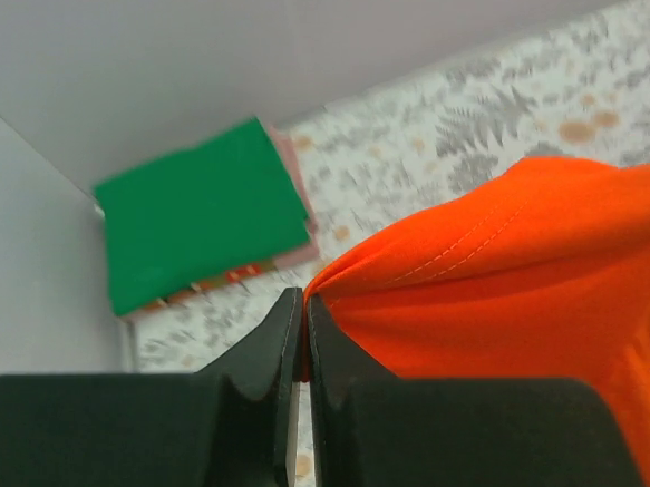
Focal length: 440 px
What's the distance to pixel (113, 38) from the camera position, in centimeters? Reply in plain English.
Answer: Pixel (113, 38) is at a depth of 48.5 cm.
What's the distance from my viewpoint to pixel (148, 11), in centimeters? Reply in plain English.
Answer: From where the picture was taken, pixel (148, 11) is about 47.6 cm away.
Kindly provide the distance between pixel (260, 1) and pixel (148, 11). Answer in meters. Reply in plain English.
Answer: Pixel (148, 11) lies at a distance from pixel (260, 1) of about 0.128 m.
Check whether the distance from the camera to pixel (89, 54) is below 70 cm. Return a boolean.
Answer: true
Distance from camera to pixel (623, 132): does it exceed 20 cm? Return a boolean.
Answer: true
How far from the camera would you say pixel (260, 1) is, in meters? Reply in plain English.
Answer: The distance from the camera to pixel (260, 1) is 0.512 m.
